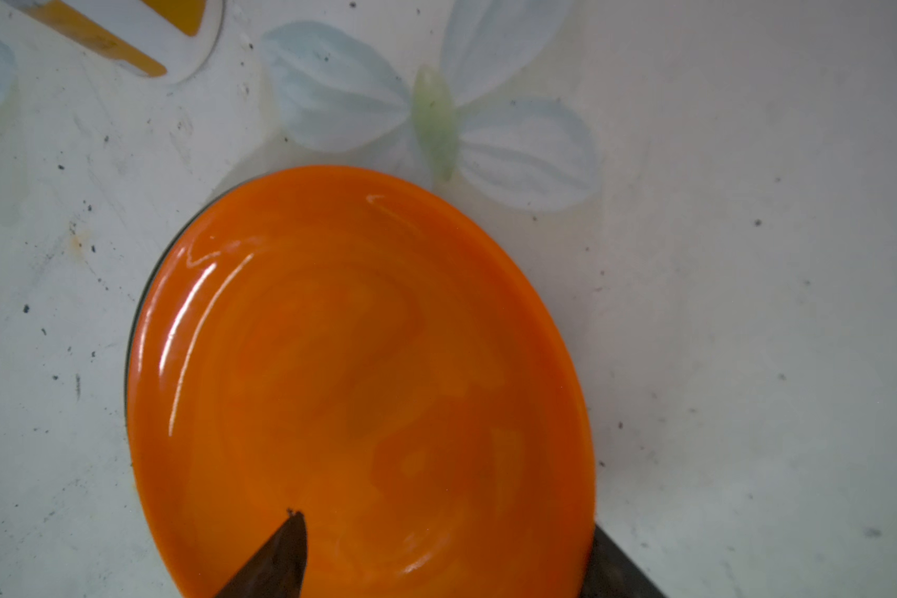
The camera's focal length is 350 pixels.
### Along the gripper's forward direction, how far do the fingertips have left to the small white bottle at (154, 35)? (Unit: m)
0.077 metres

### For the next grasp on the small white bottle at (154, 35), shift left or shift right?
left

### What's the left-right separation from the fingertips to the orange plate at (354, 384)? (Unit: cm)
2.6 centimetres to the left

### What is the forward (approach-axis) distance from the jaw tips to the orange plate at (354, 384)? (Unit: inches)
1.4 inches

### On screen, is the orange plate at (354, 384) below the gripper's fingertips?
no

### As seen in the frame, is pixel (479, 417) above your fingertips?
yes

